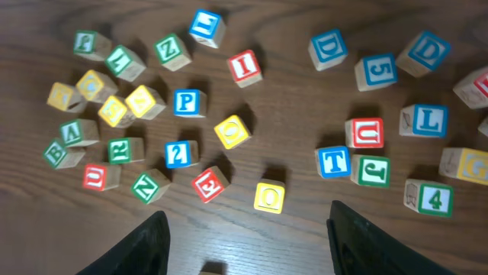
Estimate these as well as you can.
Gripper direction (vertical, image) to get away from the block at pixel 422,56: down.
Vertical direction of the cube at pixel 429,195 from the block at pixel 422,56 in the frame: down
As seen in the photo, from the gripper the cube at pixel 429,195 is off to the right.
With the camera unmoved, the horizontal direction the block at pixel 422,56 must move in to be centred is left.
